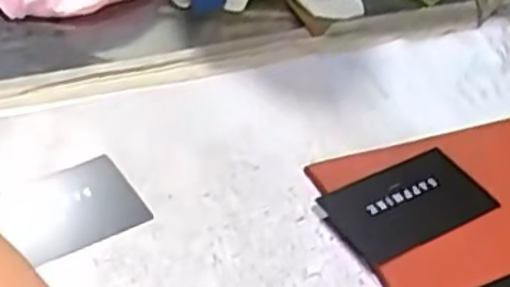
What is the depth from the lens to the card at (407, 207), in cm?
41.9
